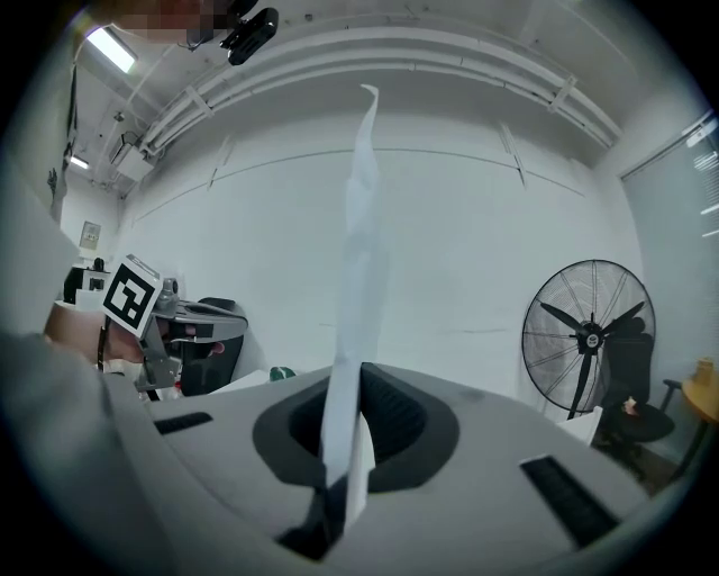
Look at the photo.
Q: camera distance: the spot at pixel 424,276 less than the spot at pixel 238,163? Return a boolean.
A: true
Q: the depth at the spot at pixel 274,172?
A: 1003 mm
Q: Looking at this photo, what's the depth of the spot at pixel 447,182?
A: 853 mm
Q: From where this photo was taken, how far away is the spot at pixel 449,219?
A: 834 mm
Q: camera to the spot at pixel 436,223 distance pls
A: 842 mm
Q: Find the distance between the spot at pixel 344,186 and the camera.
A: 924 mm
